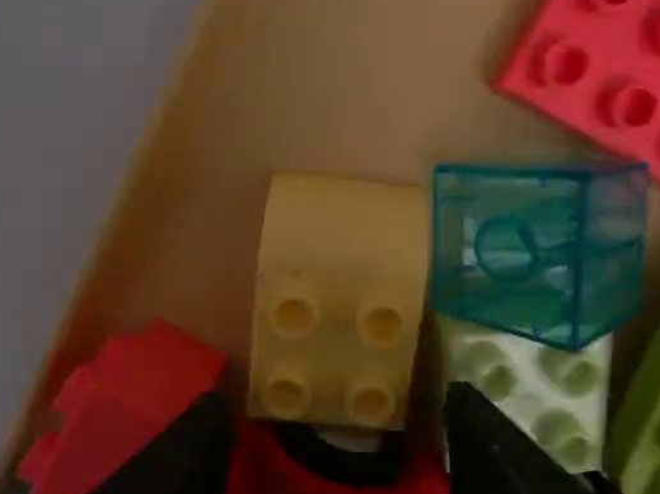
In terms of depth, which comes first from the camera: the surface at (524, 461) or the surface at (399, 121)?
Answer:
the surface at (524, 461)
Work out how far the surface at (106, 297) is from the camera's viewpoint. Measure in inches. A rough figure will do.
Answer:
approx. 5 inches
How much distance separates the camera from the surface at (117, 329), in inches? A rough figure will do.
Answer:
approx. 5 inches
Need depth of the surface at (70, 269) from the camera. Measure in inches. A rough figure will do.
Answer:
approx. 5 inches
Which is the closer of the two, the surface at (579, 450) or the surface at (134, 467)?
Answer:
the surface at (134, 467)
